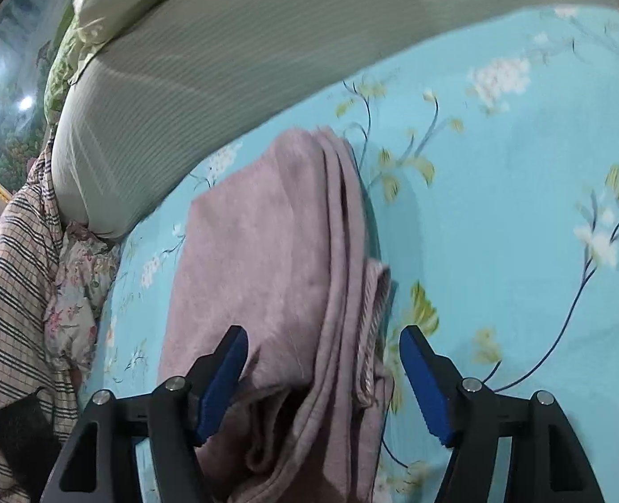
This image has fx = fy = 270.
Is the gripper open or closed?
Open

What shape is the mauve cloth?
It is a roughly rectangular, layered bundle.

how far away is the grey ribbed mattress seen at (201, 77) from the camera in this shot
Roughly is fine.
Approximately 32 cm

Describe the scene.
A mauve cloth, which looks like a towel, lies on a turquoise sheet printed with flowers and branches. Behind it is a large grey ribbed cushion or mattress, with plaid and floral fabrics at the left. Two black gripper fingers with blue pads reach in from the bottom.

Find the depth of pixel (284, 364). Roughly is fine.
Approximately 11 cm

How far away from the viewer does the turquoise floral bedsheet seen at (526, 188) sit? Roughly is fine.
Approximately 13 cm

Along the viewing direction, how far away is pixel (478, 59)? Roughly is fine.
Approximately 20 cm

